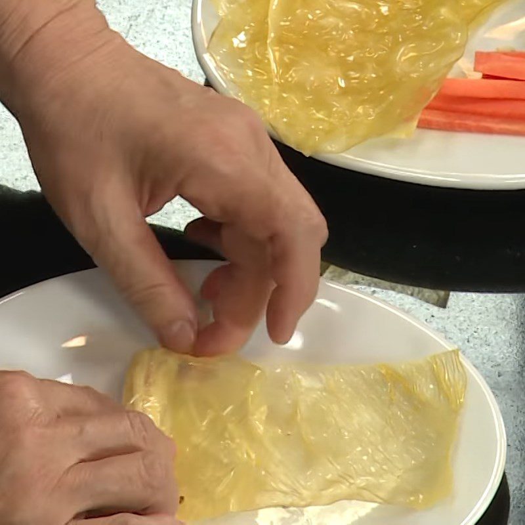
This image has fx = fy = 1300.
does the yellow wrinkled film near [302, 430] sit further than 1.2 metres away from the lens nope
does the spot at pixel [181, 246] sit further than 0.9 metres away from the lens nope
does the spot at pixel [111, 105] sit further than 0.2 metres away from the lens yep
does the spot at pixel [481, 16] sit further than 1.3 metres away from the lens nope
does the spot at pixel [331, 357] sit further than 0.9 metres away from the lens nope
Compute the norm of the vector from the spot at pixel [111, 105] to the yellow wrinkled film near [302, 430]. Close to 5.8 inches.
